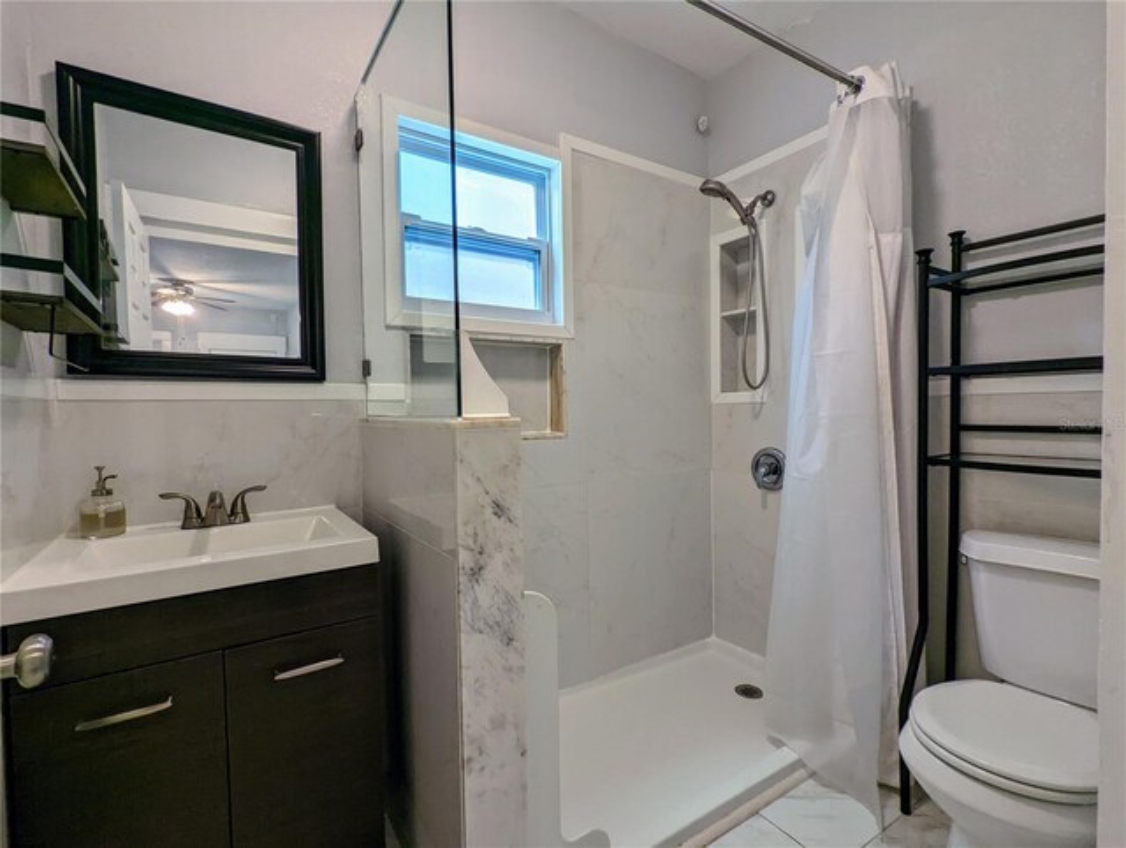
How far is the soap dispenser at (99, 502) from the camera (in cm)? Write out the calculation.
Opposite edges: (102, 465), (102, 538)
Actual span ~ 17.7 cm
Apparent span = 538 - 465 = 73 px
Focal length ~ 520 px
Depth = focal length * actual span / apparent span = 520 * 17.7 / 73 = 126.1 cm
